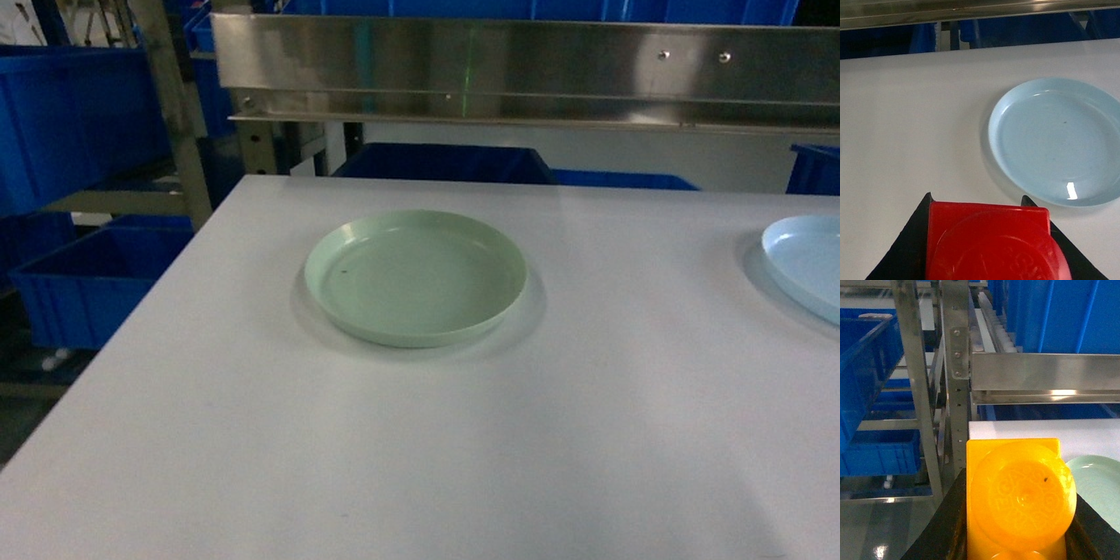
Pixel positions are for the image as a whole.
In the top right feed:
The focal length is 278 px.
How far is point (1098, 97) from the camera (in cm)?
37.5
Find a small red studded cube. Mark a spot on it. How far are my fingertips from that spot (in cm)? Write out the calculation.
Where the fingertips would meet: pixel (976, 203), depth ≈ 10.1 cm
Small red studded cube: pixel (991, 254), depth ≈ 6.1 cm
Forward = object depth − fingertip depth = 6.1 − 10.1 = -4.0 cm
Right of the fingertips ≈ 0.0 cm
Down from the fingertips ≈ 0.3 cm
Straight-line distance = √(forward² + right² + down²) = √((-4.0)² + 0.0² + 0.3²) = 4.0 cm
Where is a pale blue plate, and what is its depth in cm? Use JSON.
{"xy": [1068, 141], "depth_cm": 34.9}
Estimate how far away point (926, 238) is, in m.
0.068
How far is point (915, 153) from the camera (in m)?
0.356
